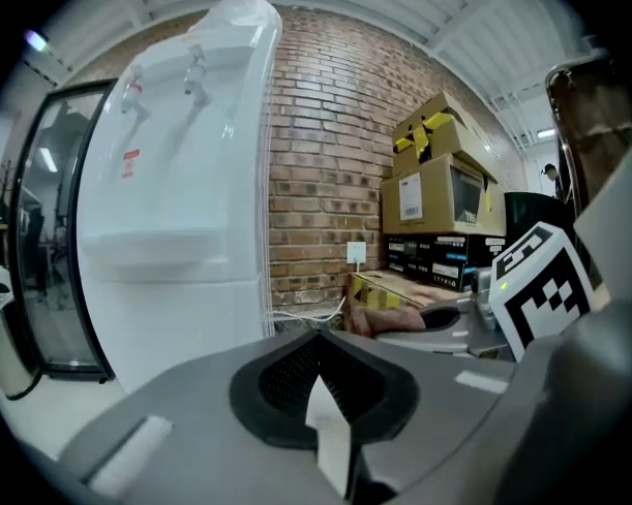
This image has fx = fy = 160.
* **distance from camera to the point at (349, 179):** 605mm
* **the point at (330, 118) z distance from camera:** 559mm
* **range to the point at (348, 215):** 619mm
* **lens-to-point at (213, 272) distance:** 142mm
